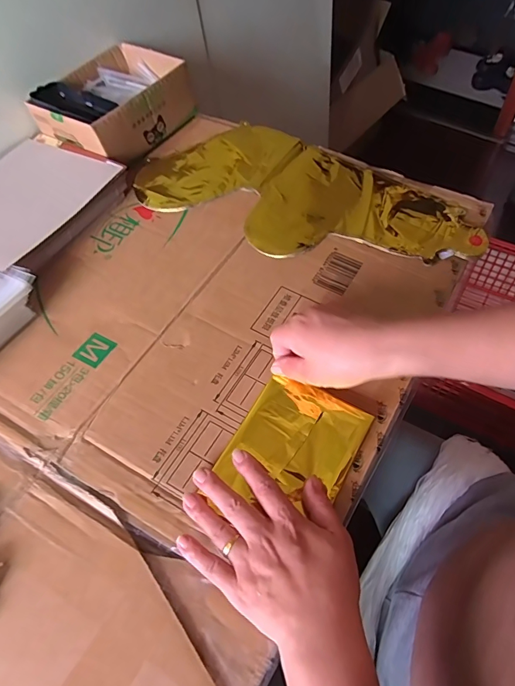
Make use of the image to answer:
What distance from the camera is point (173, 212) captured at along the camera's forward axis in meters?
0.55

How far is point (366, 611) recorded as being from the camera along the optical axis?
43.7 cm

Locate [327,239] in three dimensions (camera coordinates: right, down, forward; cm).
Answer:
(8.8, -12.5, 49.7)

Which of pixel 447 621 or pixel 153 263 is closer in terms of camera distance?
pixel 447 621

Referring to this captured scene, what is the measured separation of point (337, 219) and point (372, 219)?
43mm

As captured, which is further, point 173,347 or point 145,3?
point 145,3

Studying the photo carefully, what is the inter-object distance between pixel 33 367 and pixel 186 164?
1.098 ft

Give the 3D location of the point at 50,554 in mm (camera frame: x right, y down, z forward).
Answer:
(-163, 171, 345)

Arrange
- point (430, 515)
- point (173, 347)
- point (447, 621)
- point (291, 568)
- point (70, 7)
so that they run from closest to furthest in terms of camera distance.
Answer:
point (291, 568)
point (447, 621)
point (173, 347)
point (430, 515)
point (70, 7)

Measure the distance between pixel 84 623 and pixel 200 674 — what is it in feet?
0.32

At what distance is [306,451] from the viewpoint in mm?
359

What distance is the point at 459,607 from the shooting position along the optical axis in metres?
0.32

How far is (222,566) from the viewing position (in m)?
0.30

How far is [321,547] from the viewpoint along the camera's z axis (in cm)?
29.2

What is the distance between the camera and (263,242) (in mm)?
494

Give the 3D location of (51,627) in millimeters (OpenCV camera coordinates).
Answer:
(-150, 213, 318)

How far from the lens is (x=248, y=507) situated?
0.32 m

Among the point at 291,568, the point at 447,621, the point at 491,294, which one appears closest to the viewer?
the point at 291,568

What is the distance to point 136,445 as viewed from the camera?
38.6 cm

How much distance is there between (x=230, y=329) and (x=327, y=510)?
20.8cm

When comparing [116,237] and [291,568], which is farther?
[116,237]

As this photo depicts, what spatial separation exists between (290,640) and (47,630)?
18.8 cm

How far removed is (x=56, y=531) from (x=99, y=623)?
0.269 feet
